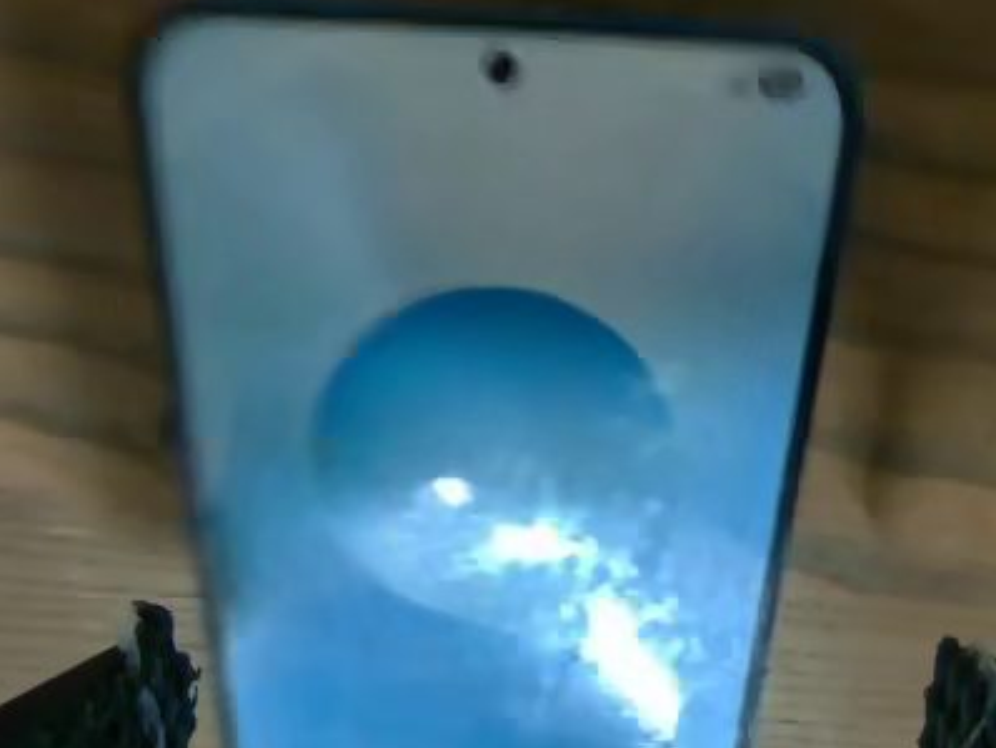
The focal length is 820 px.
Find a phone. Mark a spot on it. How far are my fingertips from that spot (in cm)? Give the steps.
Where the fingertips would meet: at (555, 697), depth ≈ 9.5 cm
Phone: at (499, 211), depth ≈ 8.6 cm
Forward = object depth − fingertip depth = 8.6 − 9.5 = -0.9 cm
Right of the fingertips ≈ -0.6 cm
Down from the fingertips ≈ -5.5 cm
Total distance = √(forward² + right² + down²) = √((-0.9)² + (-0.6)² + (-5.5)²) = 5.6 cm
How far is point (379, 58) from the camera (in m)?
0.081
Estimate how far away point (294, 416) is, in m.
0.094
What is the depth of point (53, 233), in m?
0.095
